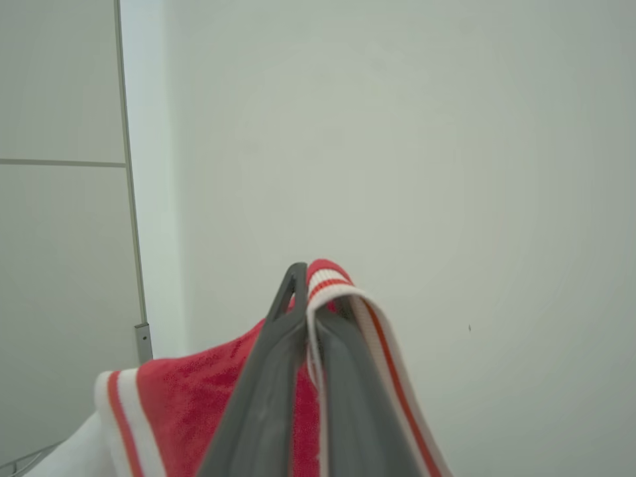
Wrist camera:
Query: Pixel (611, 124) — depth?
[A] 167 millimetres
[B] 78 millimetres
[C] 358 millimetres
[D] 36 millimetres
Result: [C]
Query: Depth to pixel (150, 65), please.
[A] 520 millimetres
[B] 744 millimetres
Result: [B]
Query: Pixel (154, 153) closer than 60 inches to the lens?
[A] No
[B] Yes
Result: [B]
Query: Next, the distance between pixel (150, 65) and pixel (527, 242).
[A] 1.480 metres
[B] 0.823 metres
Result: [B]
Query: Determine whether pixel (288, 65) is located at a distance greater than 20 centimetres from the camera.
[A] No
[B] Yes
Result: [B]
